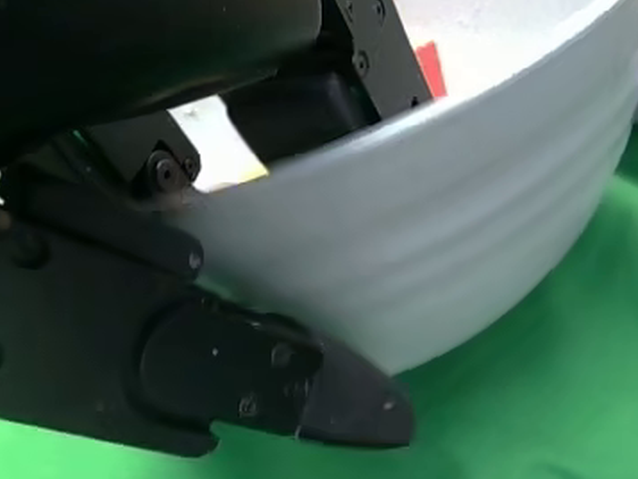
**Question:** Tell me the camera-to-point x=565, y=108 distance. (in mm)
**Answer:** About 128 millimetres.

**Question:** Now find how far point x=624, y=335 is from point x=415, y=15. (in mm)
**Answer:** About 140 millimetres.

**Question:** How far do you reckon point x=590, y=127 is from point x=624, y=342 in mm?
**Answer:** About 76 millimetres.

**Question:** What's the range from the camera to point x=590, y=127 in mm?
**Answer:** About 134 millimetres.

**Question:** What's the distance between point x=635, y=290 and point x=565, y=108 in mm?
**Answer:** About 88 millimetres.

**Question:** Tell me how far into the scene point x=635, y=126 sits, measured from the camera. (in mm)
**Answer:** About 252 millimetres.

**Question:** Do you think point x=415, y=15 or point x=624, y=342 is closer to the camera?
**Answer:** Point x=624, y=342.

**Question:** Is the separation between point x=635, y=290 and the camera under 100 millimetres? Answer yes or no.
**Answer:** No.

